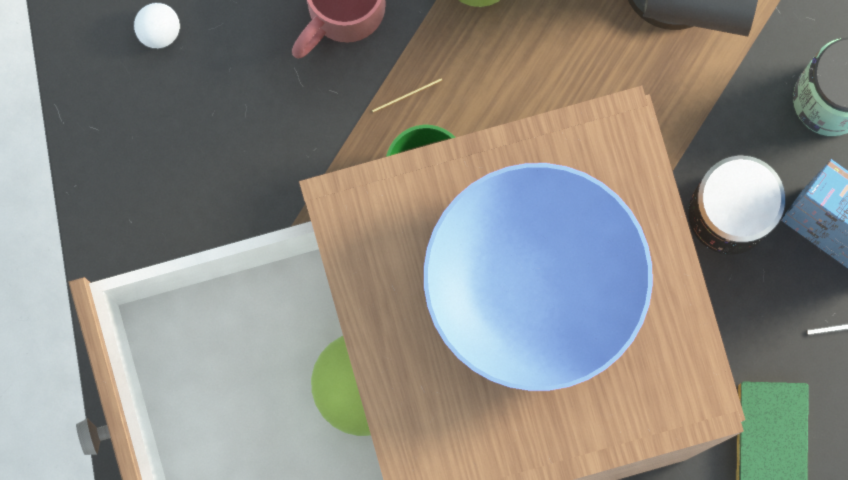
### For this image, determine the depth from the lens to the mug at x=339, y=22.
The camera sees the mug at x=339, y=22 at a depth of 268 cm.

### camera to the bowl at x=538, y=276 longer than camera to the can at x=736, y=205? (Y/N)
N.

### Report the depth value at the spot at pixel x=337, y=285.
In this image, the depth of the spot at pixel x=337, y=285 is roughly 223 cm.

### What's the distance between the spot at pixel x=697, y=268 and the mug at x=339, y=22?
As the crow flies, the spot at pixel x=697, y=268 to the mug at x=339, y=22 is 57 cm.

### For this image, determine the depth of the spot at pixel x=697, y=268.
The distance from the camera to the spot at pixel x=697, y=268 is 223 cm.

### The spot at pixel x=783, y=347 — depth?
The spot at pixel x=783, y=347 appears at a camera distance of 273 cm.

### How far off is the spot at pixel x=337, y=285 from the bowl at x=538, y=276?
From the bowl at x=538, y=276 to the spot at pixel x=337, y=285 it is 14 cm.

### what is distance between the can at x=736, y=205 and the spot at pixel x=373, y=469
The direct distance between the can at x=736, y=205 and the spot at pixel x=373, y=469 works out to 45 cm.

